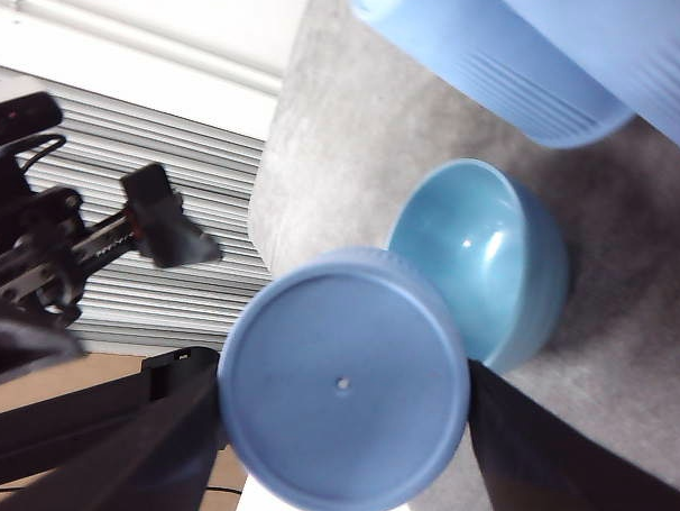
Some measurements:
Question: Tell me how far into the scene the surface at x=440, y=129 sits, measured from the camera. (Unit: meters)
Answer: About 0.386 meters.

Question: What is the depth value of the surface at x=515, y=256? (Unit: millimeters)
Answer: Maybe 284 millimeters.

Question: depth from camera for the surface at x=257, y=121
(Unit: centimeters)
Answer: Roughly 133.4 centimeters.

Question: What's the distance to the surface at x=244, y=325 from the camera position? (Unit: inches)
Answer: I'd estimate 4.4 inches.

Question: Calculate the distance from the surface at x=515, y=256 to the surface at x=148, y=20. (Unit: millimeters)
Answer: Estimated: 1095 millimeters.

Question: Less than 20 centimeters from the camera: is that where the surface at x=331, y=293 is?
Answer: Yes

